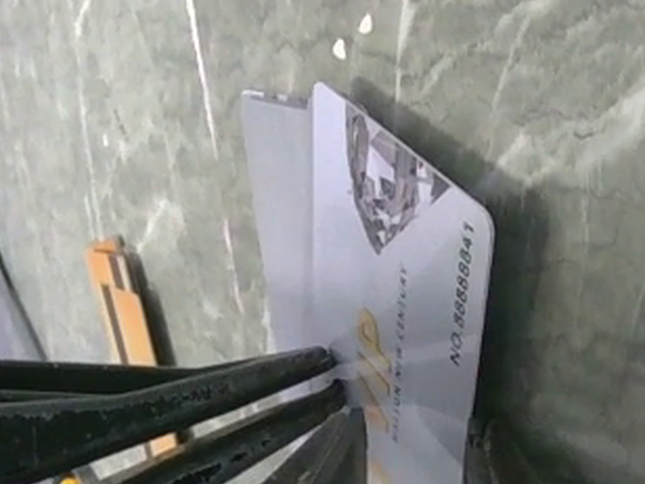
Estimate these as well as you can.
[INFO] depth of the spot at pixel 587,221: 11.6cm
[INFO] the spot at pixel 562,344 z-depth: 12.5cm
[INFO] camera-to-spot at pixel 451,415 distance: 15.0cm
